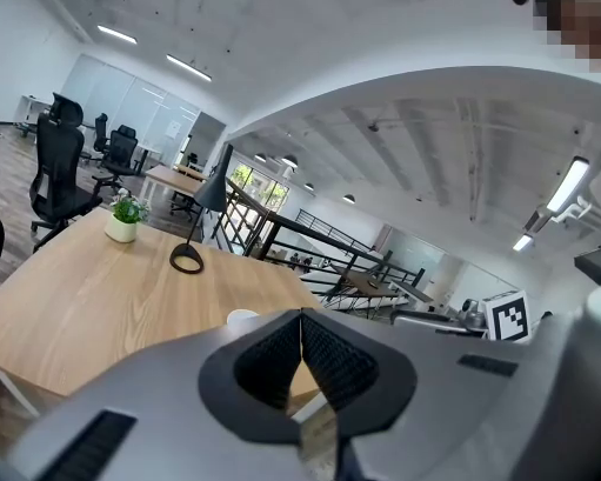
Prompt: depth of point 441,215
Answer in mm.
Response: 4664

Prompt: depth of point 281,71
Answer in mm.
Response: 2573

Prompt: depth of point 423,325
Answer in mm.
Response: 201

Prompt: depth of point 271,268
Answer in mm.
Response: 1092

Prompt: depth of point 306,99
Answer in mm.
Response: 1441

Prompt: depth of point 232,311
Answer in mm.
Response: 586

